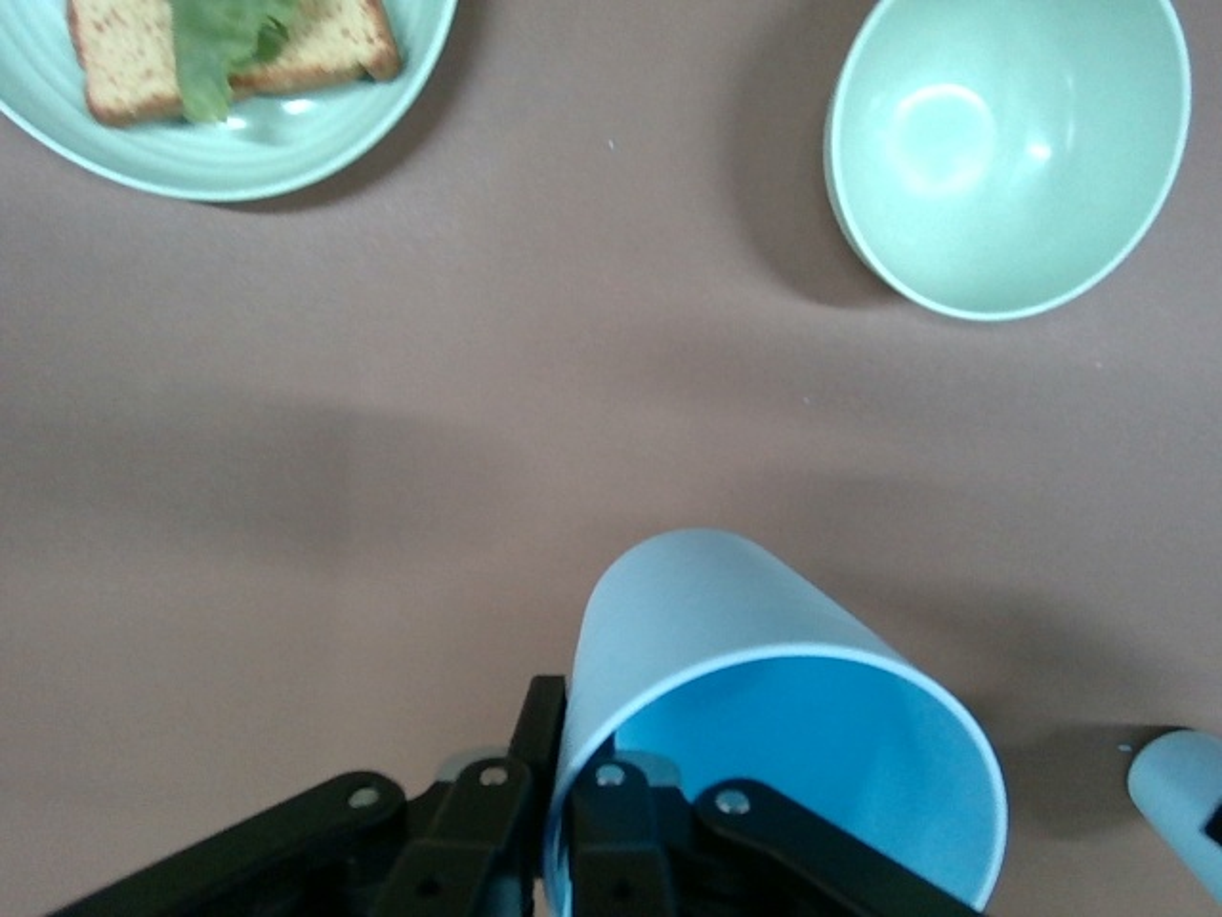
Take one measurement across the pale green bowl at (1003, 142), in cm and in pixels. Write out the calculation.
True span ≈ 13.5 cm
Edges: (825, 160), (1179, 160)
Span in the image = 1179 - 825 = 354 px
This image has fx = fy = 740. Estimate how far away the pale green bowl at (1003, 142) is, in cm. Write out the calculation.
Depth = focal length × true span / span in the image = 740 × 13.5 / 354 = 28.2 cm
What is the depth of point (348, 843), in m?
0.10
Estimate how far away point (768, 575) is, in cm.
16.7
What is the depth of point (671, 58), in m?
0.30
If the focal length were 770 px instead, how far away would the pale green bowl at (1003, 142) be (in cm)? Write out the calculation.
Depth = focal length × true span / span in the image = 770 × 13.5 / 354 = 29.4 cm
